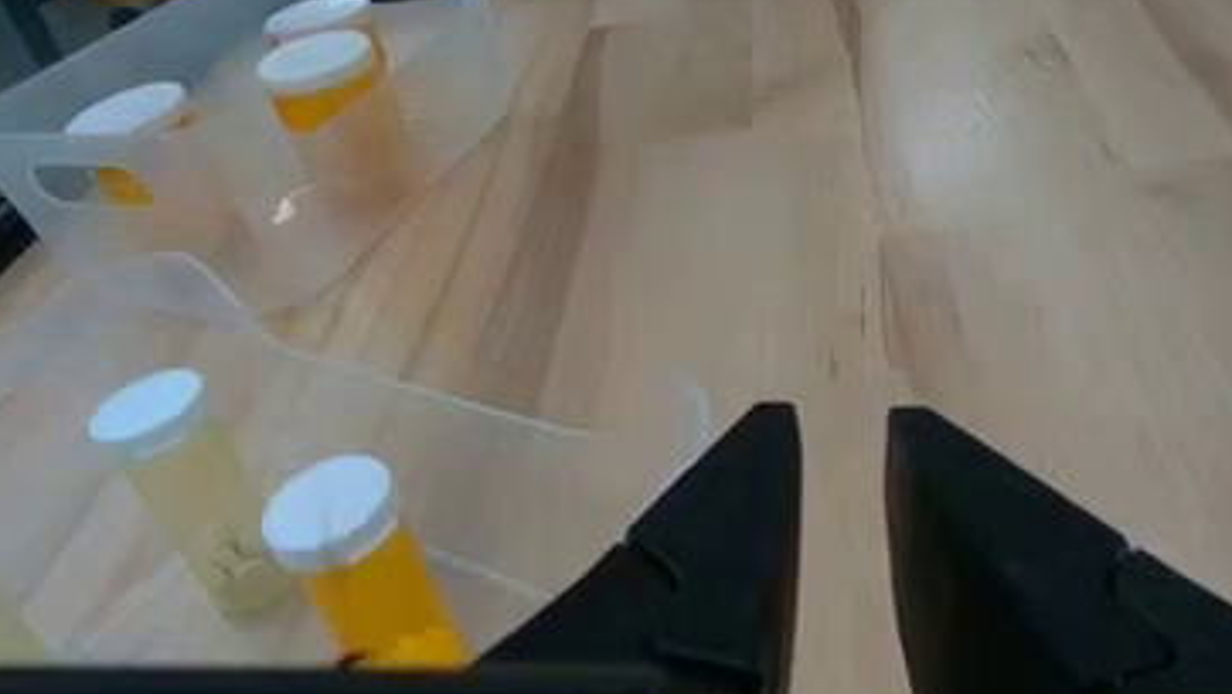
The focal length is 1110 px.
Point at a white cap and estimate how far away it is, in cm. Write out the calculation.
Pixel: (331, 508)
Endpoints: (265, 530), (397, 497)
Apparent size = √((397 − 265)² + (530 − 497)²) = 136 px
Physical size ≈ 2.7 cm
Depth = focal length × physical size / apparent size = 1110 × 2.7 / 136 = 22.0 cm
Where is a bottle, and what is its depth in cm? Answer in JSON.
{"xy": [158, 430], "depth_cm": 25.7}
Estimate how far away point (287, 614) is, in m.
0.286
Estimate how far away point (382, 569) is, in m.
0.223
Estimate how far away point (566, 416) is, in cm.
33.4
